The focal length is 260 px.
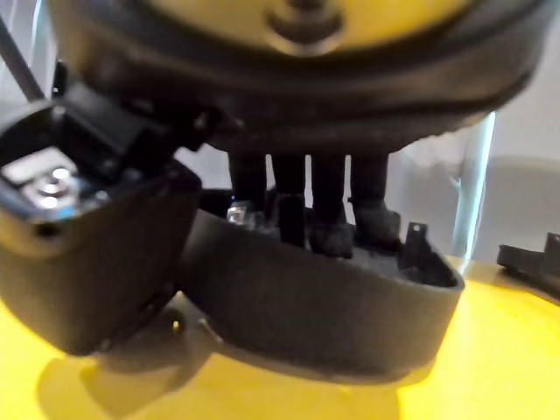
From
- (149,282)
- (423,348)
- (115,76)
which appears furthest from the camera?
(423,348)

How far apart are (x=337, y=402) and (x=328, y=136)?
7.8 cm

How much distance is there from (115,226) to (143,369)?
0.149ft

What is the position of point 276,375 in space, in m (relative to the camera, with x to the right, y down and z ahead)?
(-0.003, 0.051, 0.086)

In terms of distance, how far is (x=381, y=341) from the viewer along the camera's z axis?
0.296 ft

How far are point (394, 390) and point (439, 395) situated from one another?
19mm

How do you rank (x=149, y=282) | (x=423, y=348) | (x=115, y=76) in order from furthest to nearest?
(x=423, y=348) → (x=149, y=282) → (x=115, y=76)

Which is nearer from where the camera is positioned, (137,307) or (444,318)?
(137,307)

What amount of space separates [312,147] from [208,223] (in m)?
0.05

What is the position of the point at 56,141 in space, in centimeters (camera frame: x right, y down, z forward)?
(-5.0, -1.6, 5.8)

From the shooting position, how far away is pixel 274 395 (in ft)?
0.26

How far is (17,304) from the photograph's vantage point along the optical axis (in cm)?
6.2

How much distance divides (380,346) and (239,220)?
80mm

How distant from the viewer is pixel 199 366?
0.271ft

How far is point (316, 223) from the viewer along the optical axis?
0.13 metres

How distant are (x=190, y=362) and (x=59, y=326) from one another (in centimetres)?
3.7

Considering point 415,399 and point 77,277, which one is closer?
point 77,277

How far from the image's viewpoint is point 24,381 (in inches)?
2.57

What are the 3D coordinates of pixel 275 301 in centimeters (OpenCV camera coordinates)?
(-0.4, 2.9, 9.1)

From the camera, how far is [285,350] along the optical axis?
0.300ft

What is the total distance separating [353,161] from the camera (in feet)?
0.45

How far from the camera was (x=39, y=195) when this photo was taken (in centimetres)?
5.2

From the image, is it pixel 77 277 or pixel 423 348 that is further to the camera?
pixel 423 348
